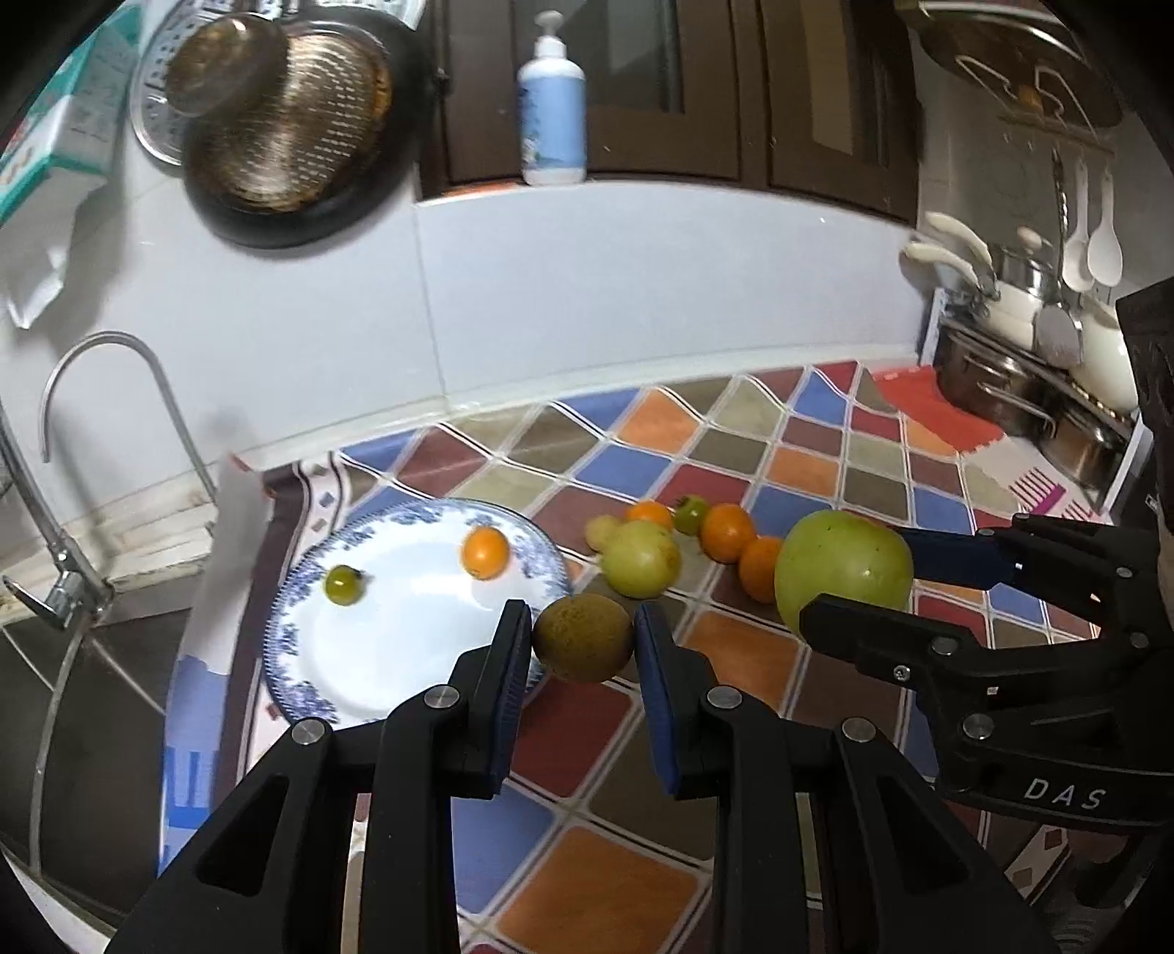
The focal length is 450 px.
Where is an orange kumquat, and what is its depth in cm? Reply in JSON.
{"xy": [485, 552], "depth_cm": 29.3}
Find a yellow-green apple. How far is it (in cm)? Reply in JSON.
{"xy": [640, 558], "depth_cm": 26.4}
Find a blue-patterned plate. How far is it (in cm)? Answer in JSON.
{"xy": [294, 646], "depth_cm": 24.8}
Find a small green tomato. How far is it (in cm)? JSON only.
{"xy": [343, 585], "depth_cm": 27.7}
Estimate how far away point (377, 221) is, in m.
0.30
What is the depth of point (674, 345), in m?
0.46
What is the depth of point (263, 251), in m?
0.28
